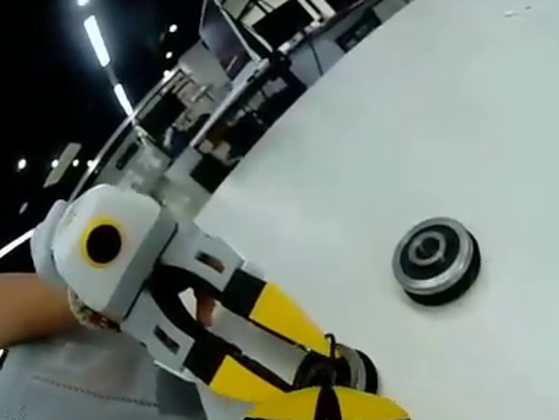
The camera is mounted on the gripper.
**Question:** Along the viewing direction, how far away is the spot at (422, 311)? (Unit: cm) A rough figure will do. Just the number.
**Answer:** 13

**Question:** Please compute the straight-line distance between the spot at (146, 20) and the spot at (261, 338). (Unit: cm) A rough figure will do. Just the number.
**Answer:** 460

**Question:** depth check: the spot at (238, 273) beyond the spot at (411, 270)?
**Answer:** Yep.

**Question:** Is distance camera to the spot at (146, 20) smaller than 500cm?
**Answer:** Yep.

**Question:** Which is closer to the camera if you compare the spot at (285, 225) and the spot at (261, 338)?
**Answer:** spot at (261, 338)

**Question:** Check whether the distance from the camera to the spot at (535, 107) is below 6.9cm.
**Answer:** Nope.

